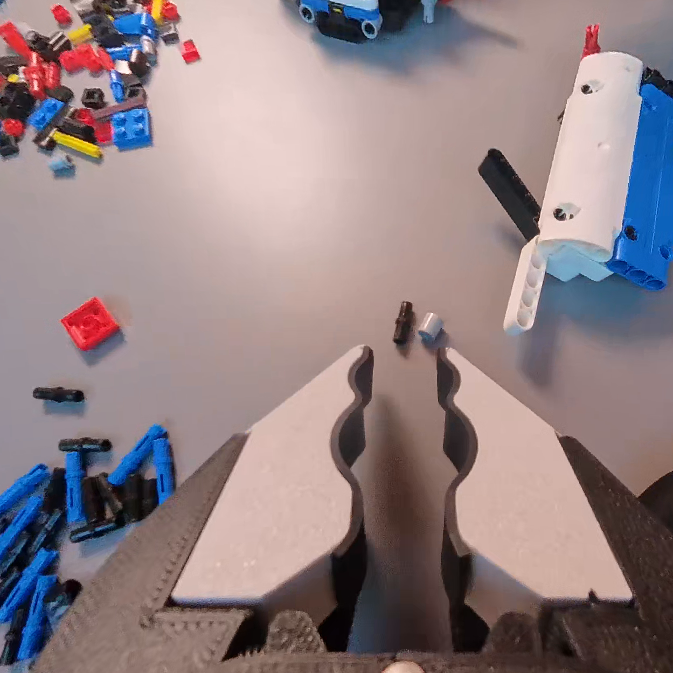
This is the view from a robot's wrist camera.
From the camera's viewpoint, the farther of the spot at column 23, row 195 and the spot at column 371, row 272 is the spot at column 23, row 195.
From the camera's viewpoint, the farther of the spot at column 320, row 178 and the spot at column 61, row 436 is the spot at column 320, row 178.
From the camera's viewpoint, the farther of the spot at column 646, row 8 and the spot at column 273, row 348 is the spot at column 646, row 8.
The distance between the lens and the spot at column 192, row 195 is 21.2 centimetres.
